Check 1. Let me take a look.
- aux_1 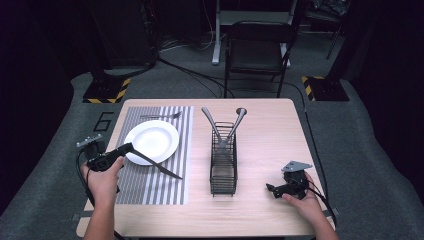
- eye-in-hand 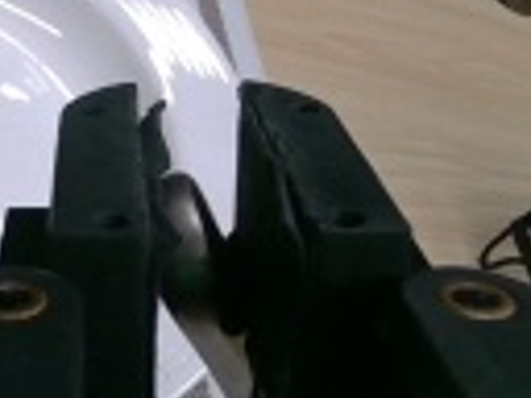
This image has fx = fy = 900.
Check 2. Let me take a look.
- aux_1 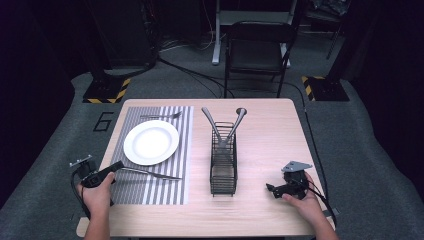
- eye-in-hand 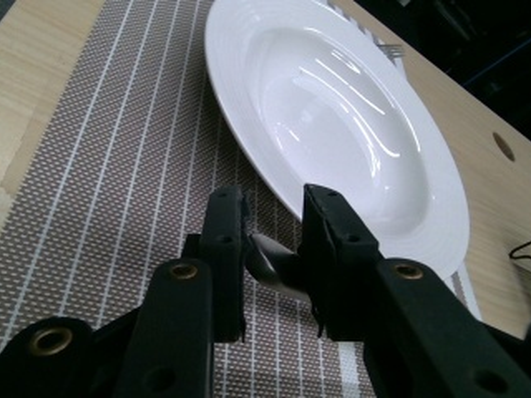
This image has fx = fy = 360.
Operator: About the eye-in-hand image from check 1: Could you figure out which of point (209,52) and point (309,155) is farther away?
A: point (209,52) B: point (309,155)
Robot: A
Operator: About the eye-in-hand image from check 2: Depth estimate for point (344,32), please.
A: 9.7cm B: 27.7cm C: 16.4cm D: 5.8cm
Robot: B
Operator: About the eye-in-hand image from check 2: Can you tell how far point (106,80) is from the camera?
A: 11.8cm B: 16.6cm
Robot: B
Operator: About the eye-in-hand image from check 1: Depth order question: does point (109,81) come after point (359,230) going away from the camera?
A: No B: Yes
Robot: B
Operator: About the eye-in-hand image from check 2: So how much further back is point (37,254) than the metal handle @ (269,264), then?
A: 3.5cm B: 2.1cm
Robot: B
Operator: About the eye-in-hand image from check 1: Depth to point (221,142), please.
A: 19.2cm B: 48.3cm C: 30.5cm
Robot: C
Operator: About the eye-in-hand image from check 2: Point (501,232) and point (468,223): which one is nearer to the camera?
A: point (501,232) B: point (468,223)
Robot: B
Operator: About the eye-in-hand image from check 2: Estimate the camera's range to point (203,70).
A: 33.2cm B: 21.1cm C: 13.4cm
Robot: B
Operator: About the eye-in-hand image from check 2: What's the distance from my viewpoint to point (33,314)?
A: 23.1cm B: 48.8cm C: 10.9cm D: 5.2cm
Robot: C
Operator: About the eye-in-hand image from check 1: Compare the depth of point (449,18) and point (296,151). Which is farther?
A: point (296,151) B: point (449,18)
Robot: B
